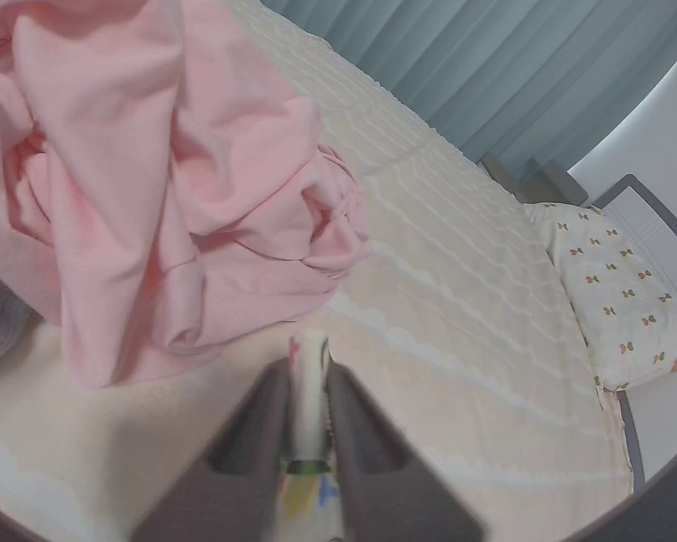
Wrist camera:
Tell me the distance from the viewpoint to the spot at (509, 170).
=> Depth: 127.7 centimeters.
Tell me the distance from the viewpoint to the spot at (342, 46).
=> Depth: 91.2 centimeters.
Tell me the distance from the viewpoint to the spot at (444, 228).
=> Depth: 37.6 centimeters.
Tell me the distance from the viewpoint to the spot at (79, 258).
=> Depth: 6.2 centimeters.
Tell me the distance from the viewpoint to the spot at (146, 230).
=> Depth: 7.4 centimeters.
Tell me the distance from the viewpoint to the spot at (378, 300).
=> Depth: 21.4 centimeters.
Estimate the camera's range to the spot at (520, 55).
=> 84.2 centimeters or so.
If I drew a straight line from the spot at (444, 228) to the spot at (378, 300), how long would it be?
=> It's about 21.2 centimeters.
